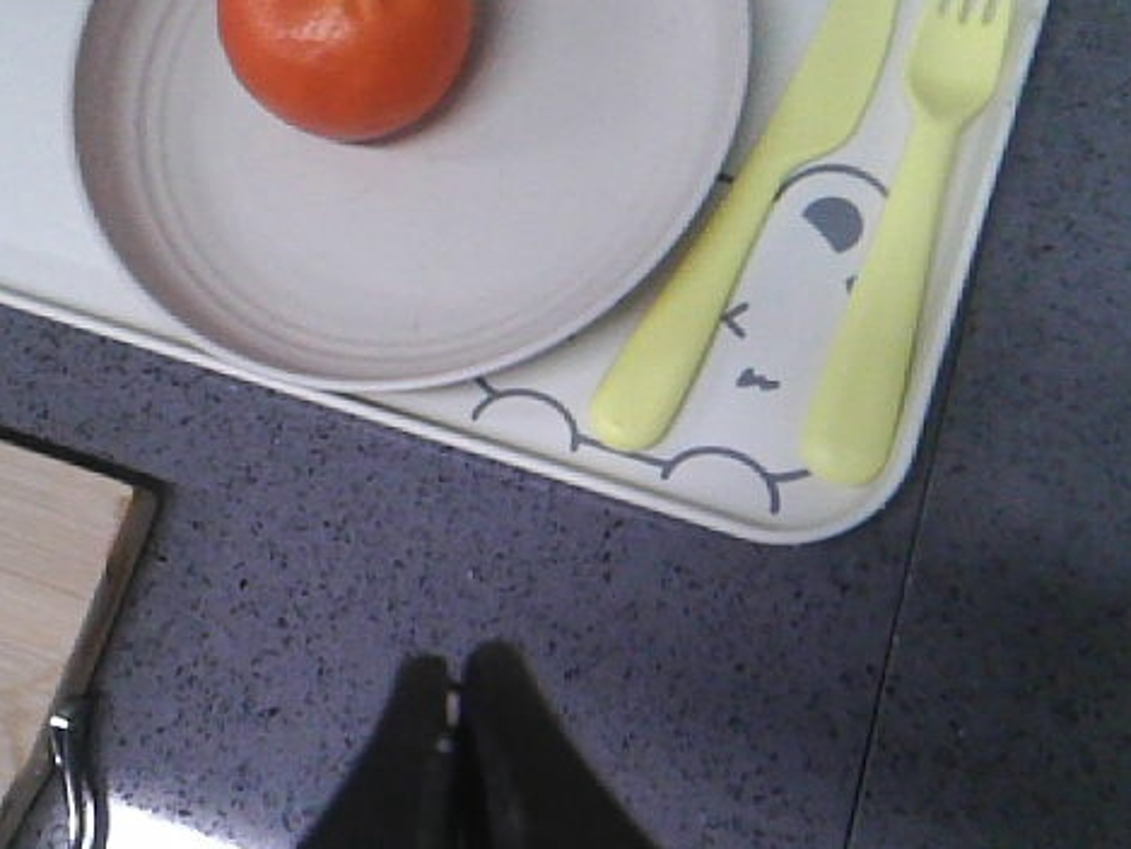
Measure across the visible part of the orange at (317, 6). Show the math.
Actual size ≈ 7.0 cm
Edges: (218, 6), (473, 6)
Size in pixels = 473 - 218 = 255 px
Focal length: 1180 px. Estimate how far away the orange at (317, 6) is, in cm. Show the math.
Depth = focal length × actual size / size in pixels = 1180 × 7.0 / 255 = 32.4 cm
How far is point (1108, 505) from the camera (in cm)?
30.4
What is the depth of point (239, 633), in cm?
33.7
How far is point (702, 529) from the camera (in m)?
0.321
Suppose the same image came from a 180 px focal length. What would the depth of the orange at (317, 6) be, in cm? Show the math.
Depth = focal length × actual size / size in pixels = 180 × 7.0 / 255 = 4.9 cm
